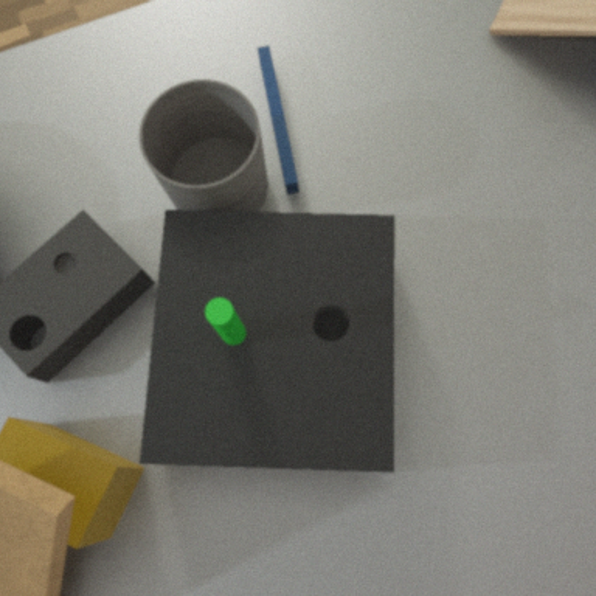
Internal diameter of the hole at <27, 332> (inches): 0.8 in
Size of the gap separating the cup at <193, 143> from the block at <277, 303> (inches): 0.2 in
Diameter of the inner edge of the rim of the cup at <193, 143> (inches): 2.3 in
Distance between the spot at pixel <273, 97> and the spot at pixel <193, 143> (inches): 2.2 in
